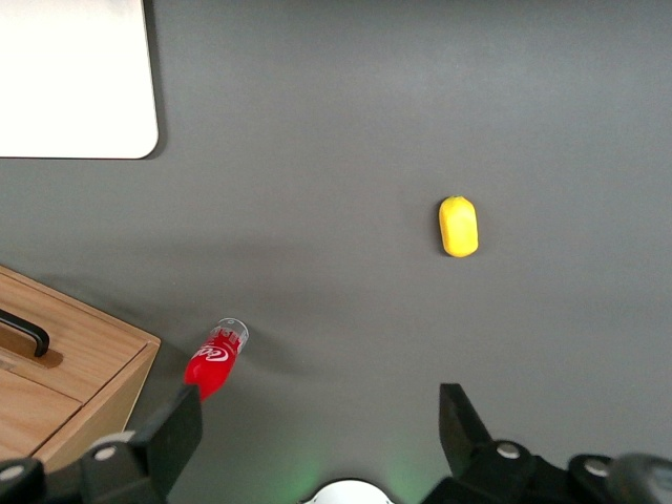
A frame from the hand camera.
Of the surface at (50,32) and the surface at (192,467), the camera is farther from the surface at (192,467).
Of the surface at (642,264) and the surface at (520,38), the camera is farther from the surface at (642,264).
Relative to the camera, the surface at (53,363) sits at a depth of 19 inches.
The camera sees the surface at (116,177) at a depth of 22 inches.
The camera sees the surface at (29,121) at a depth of 21 inches.
